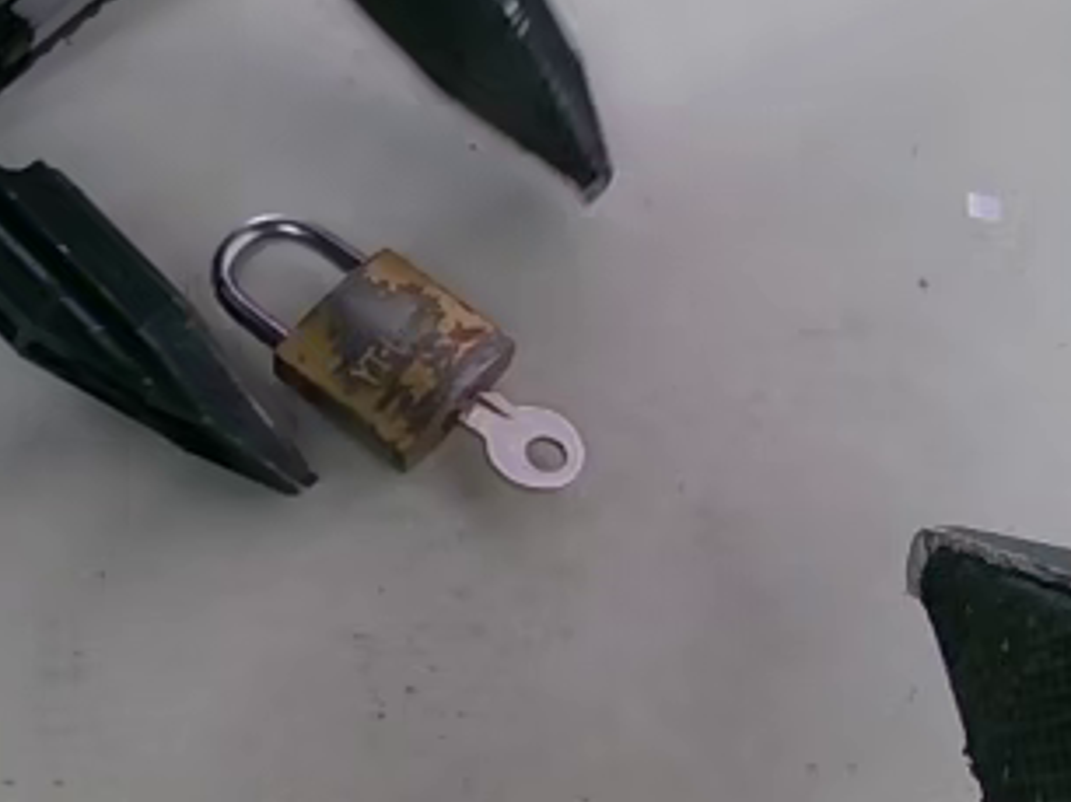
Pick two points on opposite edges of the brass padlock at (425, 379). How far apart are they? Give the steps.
True size ≈ 6.1 cm
Opposite edges: (232, 232), (566, 486)
Apparent size = √((566 - 232)² + (486 - 232)²) = 420 px
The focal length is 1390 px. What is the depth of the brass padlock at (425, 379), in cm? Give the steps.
Depth = focal length × true size / apparent size = 1390 × 6.1 / 420 = 20.2 cm
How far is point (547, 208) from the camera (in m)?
0.205
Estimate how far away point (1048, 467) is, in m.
0.186
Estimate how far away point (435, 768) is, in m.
0.167
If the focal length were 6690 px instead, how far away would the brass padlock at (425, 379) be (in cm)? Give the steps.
Depth = focal length × true size / apparent size = 6690 × 6.1 / 420 = 97.2 cm
